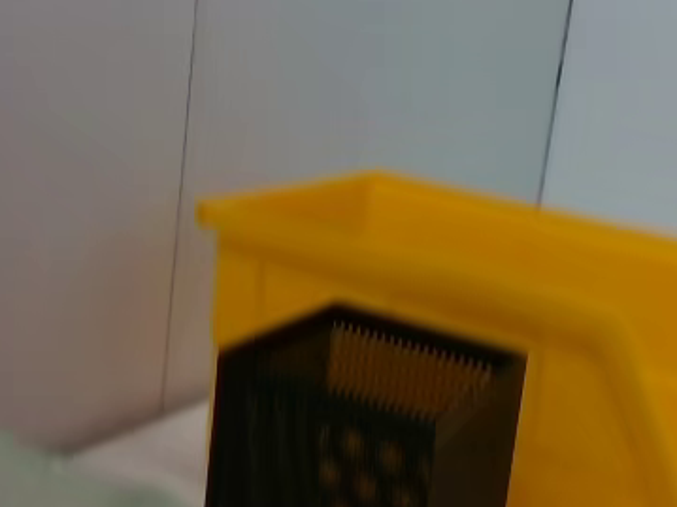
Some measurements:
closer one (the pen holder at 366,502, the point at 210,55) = pen holder at 366,502
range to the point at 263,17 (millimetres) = 559
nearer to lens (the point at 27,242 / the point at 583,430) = point at 583,430
